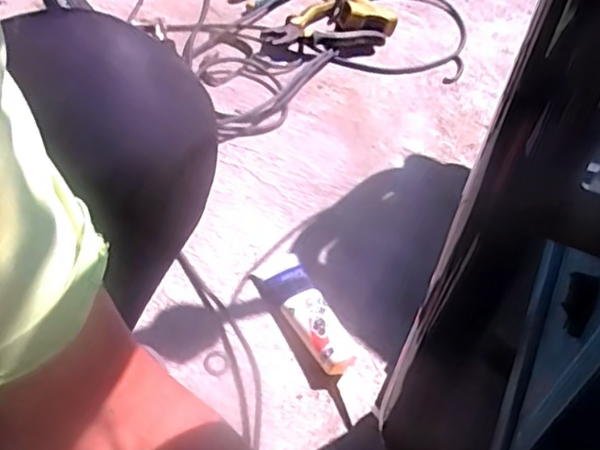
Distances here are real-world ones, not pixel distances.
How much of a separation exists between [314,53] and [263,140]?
20.0 centimetres

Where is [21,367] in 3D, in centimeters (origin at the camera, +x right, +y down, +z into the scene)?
(-10.6, 5.4, 23.6)

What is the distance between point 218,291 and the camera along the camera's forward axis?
29.71 inches

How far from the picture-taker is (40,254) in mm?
239

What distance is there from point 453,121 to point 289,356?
1.599ft

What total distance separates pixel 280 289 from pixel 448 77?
498 mm

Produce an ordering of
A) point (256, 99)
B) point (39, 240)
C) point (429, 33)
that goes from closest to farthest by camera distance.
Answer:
point (39, 240) < point (256, 99) < point (429, 33)

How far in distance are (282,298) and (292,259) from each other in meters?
0.063

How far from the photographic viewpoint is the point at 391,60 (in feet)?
3.478

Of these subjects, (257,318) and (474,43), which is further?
(474,43)

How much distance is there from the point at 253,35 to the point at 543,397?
0.750 m

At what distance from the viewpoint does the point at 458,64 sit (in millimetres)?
1082

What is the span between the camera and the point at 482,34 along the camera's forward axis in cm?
115.2

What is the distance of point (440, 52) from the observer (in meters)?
1.097

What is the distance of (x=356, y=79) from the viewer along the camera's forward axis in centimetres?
102.8

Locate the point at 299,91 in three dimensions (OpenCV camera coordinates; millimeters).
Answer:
(-2, -201, 984)

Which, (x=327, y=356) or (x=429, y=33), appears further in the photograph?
(x=429, y=33)

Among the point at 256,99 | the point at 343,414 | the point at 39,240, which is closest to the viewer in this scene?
the point at 39,240

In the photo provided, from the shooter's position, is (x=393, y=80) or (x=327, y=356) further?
(x=393, y=80)

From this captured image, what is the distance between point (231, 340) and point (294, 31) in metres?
0.528

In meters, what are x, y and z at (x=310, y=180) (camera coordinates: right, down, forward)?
(0.013, -0.060, 0.882)

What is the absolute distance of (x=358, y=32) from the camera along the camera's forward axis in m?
1.053

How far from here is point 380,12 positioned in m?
1.057
